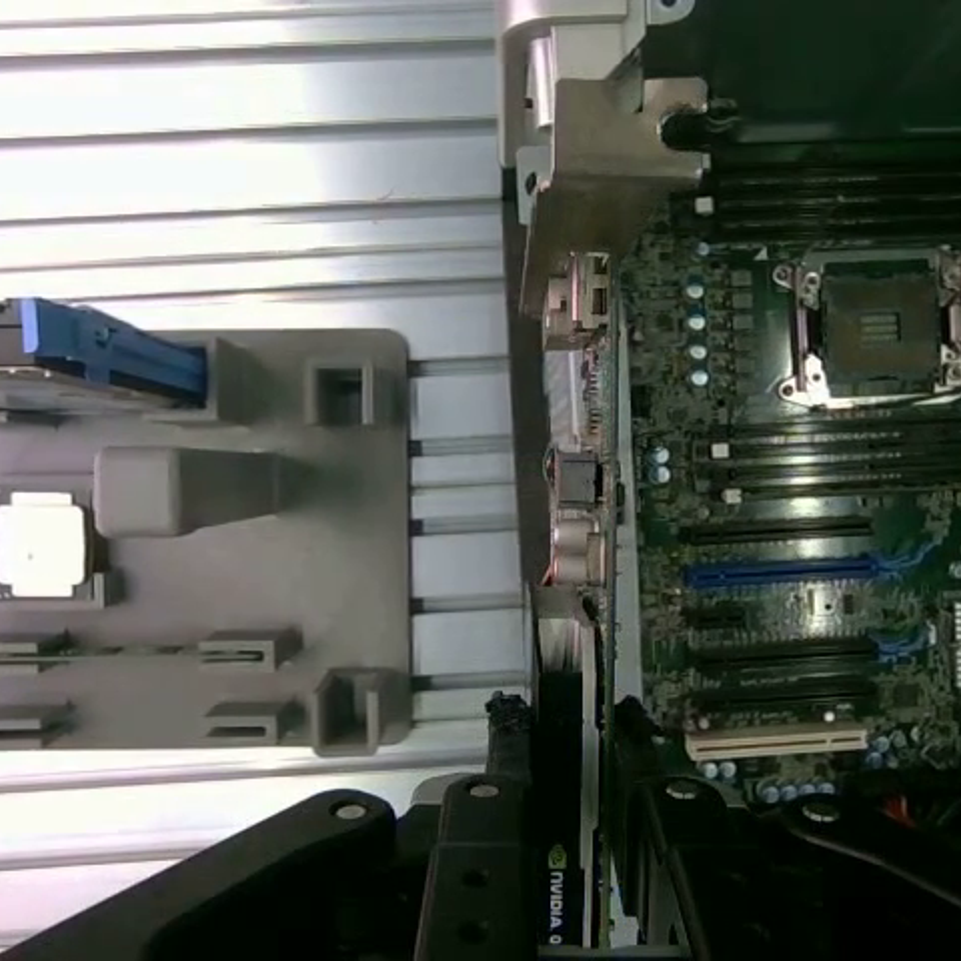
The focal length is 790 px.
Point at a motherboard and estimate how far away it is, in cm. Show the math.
Position in the image: (897, 349)
Edges: (892, 144), (908, 769)
Apparent size = √((908 − 892)² + (769 − 144)²) = 625 px
True size ≈ 30.6 cm
Depth = focal length × true size / apparent size = 790 × 30.6 / 625 = 38.7 cm
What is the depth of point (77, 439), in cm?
38.2
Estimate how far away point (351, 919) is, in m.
0.10
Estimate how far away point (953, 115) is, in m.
0.36
